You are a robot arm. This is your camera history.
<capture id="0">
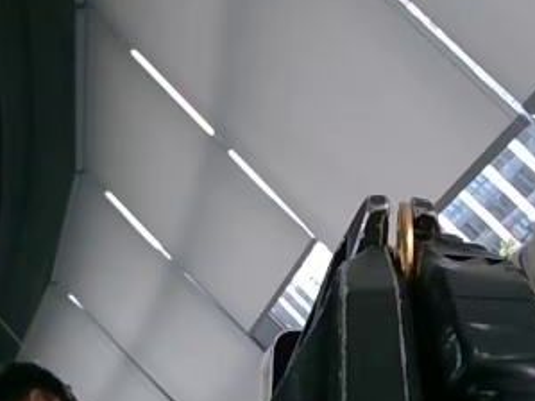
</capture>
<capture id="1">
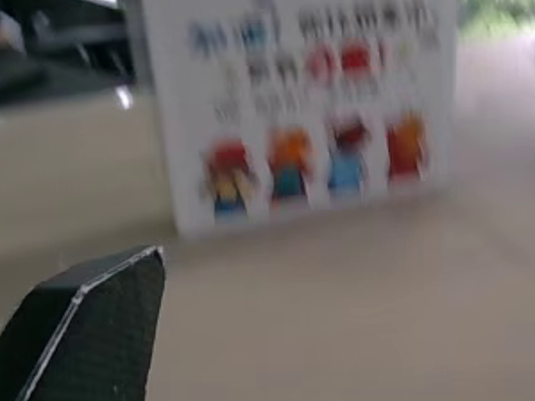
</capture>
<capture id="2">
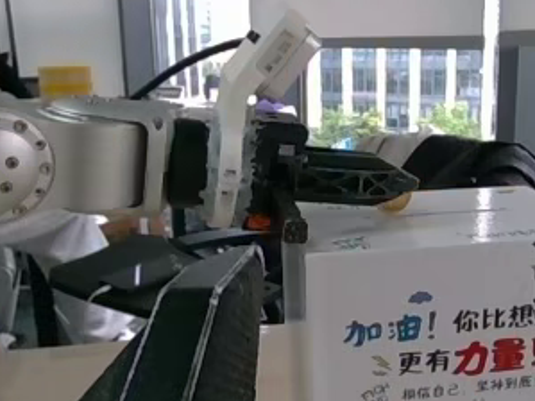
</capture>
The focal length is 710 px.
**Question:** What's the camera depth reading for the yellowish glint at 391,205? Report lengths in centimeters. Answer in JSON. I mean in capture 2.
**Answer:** {"answer_cm": 38.8}

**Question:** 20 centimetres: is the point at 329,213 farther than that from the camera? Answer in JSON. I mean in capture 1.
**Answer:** {"answer": true}

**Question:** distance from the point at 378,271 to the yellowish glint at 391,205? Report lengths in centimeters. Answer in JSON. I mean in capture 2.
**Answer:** {"answer_cm": 7.3}

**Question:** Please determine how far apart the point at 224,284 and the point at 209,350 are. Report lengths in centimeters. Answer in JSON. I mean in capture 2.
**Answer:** {"answer_cm": 1.1}

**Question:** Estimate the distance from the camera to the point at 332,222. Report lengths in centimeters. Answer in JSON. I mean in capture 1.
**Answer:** {"answer_cm": 36.0}

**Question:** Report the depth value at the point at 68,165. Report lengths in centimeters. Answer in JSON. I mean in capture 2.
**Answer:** {"answer_cm": 33.0}

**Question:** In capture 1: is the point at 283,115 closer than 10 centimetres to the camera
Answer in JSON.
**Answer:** {"answer": false}

